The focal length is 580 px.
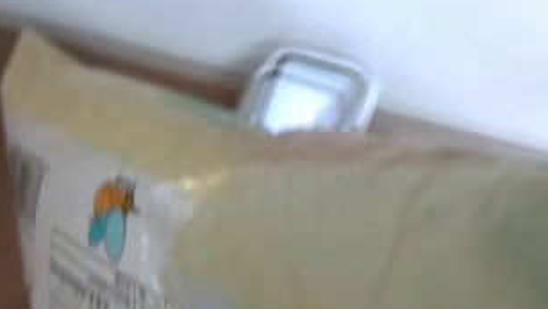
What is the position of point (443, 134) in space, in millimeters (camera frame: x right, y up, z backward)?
(152, 17, -511)

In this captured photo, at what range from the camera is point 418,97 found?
0.50 metres

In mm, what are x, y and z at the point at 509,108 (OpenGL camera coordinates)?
(198, 39, -476)

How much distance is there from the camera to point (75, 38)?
0.59m

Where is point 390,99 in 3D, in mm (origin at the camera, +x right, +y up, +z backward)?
(105, 50, -518)

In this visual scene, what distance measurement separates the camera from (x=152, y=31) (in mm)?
553

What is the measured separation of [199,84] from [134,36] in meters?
0.08

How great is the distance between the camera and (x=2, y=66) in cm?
56.9

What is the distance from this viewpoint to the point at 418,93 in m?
0.50

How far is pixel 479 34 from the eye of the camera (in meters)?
0.42

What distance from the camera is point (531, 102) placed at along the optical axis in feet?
1.51

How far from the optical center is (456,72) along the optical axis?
18.21 inches

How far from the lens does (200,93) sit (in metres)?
0.55
